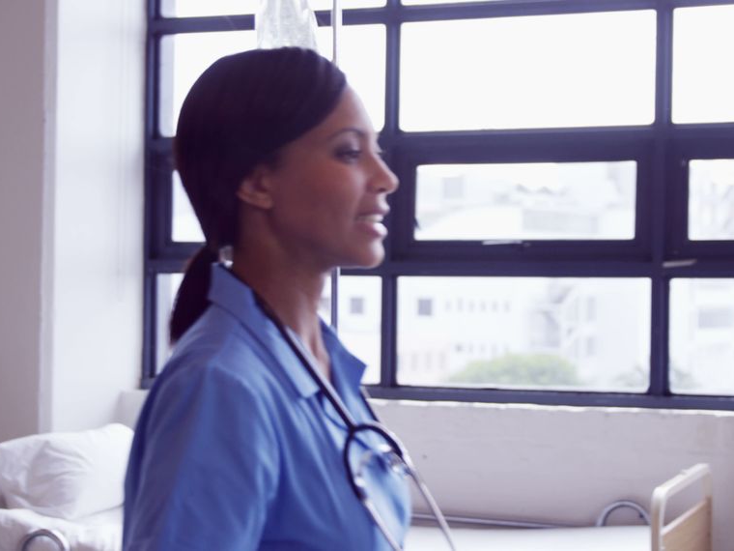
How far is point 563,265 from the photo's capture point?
3392 millimetres

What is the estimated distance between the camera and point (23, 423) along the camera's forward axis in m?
3.38

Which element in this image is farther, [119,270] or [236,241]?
[119,270]

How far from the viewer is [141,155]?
386 centimetres

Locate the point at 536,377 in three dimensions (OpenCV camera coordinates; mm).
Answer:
(552, 332, 3447)

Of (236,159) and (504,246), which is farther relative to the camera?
(504,246)

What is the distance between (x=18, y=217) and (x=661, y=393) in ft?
6.88

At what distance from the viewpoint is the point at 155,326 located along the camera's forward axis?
152 inches

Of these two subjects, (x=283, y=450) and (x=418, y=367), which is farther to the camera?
(x=418, y=367)

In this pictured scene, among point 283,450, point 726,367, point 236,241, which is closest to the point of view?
point 283,450

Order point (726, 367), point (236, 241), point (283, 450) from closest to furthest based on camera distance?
point (283, 450) → point (236, 241) → point (726, 367)

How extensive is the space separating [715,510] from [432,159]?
143cm

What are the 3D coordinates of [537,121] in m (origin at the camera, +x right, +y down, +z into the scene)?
(0.56, -0.50, 3.45)

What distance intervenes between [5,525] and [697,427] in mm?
1946

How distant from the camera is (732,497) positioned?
10.1 feet

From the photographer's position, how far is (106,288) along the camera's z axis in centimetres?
365

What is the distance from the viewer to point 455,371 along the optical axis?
3.55 meters

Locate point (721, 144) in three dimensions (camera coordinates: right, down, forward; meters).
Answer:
(1.10, -0.41, 3.26)

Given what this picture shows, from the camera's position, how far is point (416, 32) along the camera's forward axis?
3612 mm

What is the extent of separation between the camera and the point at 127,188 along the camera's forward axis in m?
3.78

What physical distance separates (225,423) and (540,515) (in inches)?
103

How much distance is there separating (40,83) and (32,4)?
25 cm

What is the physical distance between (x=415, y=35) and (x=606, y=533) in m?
1.74
